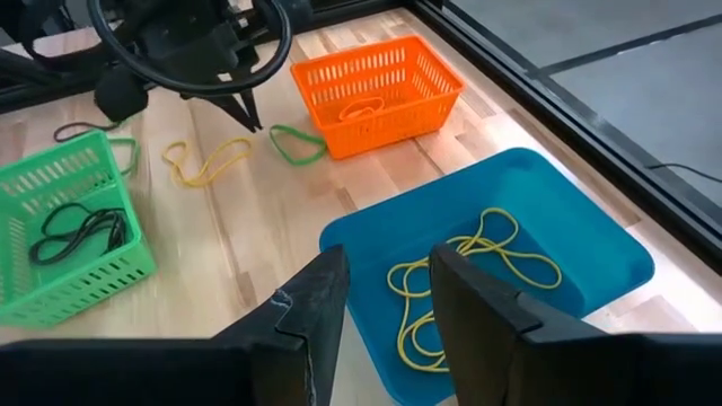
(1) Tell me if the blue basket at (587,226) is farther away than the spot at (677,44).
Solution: no
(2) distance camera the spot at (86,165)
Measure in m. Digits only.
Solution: 0.347
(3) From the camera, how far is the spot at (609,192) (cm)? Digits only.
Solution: 33.8
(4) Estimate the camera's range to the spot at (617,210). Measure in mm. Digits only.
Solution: 325
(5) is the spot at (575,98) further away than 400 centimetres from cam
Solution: no
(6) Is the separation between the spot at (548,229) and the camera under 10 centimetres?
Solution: no
